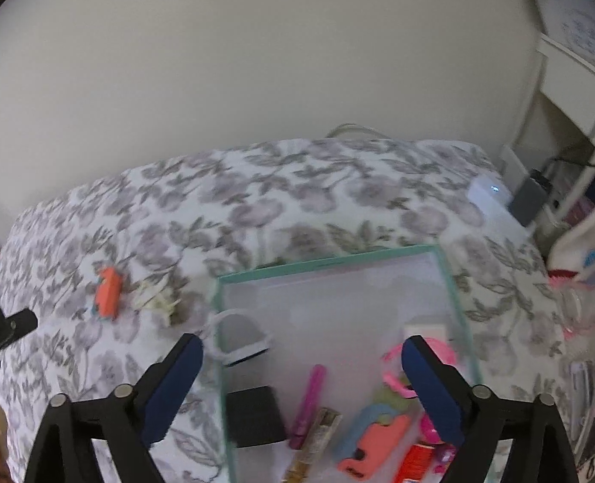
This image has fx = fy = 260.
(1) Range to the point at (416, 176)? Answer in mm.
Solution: Estimated at 354 millimeters.
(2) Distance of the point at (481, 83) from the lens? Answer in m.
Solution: Around 0.318 meters.
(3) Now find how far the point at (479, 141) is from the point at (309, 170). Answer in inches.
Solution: It comes to 14.5 inches.
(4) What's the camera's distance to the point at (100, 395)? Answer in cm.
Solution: 20.9 centimeters or so.
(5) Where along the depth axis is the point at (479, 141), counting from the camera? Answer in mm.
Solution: Looks like 415 millimeters.
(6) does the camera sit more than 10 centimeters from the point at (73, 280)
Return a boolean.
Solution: True
